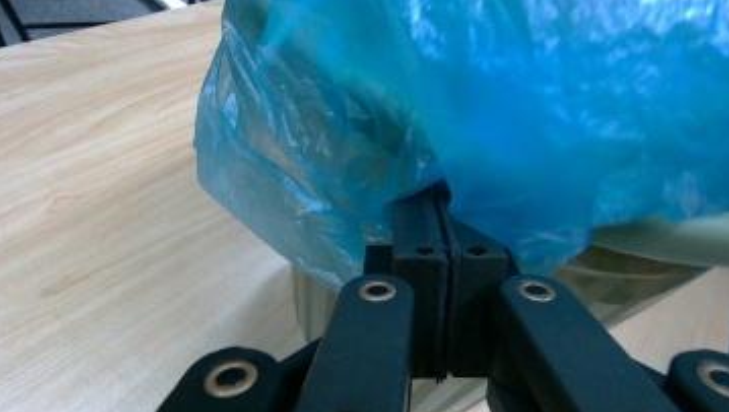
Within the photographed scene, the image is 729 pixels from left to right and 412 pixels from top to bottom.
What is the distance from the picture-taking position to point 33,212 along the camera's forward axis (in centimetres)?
29.1

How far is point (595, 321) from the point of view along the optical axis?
0.211ft

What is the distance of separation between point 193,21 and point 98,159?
0.221 m

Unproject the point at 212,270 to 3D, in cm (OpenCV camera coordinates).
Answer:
(-9.5, 4.1, 28.3)

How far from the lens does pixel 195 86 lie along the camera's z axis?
40.3 centimetres

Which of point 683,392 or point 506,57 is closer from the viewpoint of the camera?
point 683,392

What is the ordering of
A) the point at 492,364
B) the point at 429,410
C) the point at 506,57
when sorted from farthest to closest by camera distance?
the point at 429,410, the point at 506,57, the point at 492,364

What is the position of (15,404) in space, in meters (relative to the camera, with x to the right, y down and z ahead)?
(-0.167, 0.095, 0.220)

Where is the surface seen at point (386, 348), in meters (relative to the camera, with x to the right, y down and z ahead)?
(0.003, 0.019, 0.060)

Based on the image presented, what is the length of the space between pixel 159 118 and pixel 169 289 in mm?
163

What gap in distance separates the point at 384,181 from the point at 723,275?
1.288ft

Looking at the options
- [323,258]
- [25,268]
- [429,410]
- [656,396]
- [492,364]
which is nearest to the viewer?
[656,396]

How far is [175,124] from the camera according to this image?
0.366m

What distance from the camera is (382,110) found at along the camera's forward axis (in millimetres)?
117

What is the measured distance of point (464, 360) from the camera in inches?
3.27

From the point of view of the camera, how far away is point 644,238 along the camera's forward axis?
4.24 inches

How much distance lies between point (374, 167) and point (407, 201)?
13mm

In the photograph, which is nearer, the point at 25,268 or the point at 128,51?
the point at 25,268

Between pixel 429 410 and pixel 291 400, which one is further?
pixel 429 410

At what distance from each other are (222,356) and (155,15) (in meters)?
0.505

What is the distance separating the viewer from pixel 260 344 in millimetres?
258

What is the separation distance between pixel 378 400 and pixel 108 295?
26.0 centimetres

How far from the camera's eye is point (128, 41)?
433 mm
